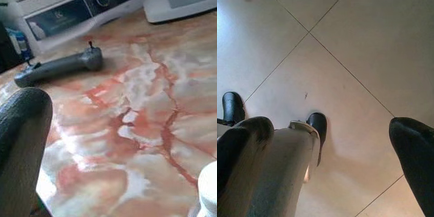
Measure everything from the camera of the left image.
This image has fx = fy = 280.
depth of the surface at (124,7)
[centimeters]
83.4 cm.

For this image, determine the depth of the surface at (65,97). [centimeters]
47.1 cm.

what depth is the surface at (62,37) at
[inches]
30.6 in.

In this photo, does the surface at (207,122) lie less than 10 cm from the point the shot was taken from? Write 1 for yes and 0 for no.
0

